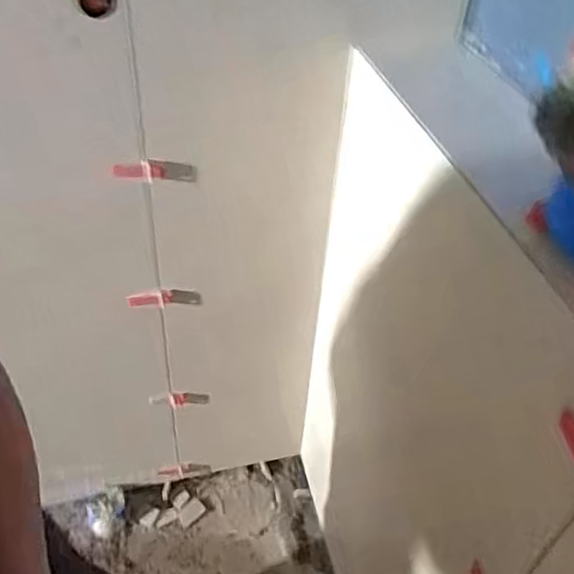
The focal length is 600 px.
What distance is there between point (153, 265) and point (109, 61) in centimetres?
35.4

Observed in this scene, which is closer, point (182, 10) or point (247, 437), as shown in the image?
point (182, 10)

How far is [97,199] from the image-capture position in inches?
35.02

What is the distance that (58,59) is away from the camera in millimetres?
727

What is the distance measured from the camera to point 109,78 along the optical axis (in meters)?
0.758

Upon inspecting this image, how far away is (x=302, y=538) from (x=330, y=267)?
65.2cm

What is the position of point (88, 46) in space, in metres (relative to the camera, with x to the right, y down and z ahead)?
(-0.240, -0.291, 0.721)

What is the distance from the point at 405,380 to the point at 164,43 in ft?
3.097

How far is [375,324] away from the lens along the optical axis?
1.437m

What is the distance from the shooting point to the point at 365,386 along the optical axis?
4.713ft

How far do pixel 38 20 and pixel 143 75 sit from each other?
0.435 ft

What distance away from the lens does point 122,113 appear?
0.804 meters

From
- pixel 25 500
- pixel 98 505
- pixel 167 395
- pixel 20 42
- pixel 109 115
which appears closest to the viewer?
pixel 25 500

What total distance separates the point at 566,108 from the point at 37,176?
0.695m

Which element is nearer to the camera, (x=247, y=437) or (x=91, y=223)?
(x=91, y=223)

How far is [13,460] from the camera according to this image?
46.9 cm

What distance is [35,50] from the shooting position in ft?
2.337

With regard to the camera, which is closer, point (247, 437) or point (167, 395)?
point (167, 395)

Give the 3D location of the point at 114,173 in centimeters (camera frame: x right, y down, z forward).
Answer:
(-24.2, -16.0, 84.5)

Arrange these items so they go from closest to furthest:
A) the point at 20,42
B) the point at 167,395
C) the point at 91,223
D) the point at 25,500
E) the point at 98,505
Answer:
the point at 25,500 < the point at 20,42 < the point at 91,223 < the point at 167,395 < the point at 98,505

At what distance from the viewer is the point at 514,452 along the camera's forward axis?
4.076 feet

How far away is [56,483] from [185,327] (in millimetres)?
510

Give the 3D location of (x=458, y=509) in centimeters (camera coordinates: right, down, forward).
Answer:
(35.7, 46.0, 126.4)
